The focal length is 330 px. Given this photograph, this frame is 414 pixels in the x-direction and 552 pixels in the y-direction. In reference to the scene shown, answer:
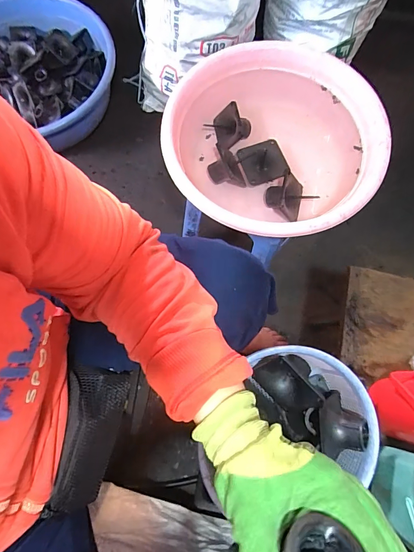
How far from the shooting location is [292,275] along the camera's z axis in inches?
46.30

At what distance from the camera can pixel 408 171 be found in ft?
5.001

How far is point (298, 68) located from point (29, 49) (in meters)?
1.014

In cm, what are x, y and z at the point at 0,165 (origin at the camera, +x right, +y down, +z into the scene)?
(-10.5, -5.6, 16.6)

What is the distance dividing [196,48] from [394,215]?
1.105 m

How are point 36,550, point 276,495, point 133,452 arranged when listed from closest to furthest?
1. point 276,495
2. point 36,550
3. point 133,452

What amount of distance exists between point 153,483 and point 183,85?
3.402 feet

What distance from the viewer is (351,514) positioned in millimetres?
194

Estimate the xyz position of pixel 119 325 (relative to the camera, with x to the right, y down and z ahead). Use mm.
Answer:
(-81, 46, 305)

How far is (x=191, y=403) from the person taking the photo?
247mm

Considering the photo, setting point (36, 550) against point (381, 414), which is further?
point (381, 414)

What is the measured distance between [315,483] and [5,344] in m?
0.204

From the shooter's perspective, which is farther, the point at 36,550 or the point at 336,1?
the point at 336,1

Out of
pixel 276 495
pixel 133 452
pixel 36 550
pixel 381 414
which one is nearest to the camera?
pixel 276 495

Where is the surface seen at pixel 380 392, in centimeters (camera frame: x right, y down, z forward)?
(32.3, 21.7, 62.0)

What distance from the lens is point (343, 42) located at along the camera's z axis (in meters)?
1.206

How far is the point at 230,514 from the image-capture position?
8.00 inches

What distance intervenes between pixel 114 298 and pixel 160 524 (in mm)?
694

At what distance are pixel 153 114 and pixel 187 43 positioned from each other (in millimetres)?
314

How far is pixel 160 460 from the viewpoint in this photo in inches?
39.31

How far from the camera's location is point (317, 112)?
0.717 meters

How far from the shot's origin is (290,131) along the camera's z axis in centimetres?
73.1

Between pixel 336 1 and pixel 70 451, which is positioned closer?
pixel 70 451
